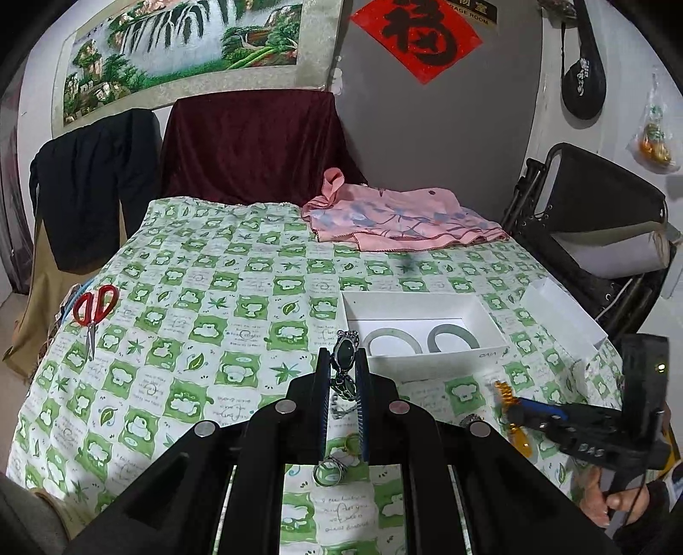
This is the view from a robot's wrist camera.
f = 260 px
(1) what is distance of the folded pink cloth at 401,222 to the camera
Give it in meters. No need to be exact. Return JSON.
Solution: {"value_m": 0.55}
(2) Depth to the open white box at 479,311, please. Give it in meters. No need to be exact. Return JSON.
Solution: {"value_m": 0.31}
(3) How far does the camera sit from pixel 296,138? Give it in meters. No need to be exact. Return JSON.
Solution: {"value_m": 0.52}
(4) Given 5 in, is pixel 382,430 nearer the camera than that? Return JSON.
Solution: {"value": true}
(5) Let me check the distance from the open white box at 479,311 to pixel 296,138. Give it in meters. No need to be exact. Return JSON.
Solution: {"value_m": 0.52}
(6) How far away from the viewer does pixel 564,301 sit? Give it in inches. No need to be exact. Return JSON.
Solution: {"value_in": 15}
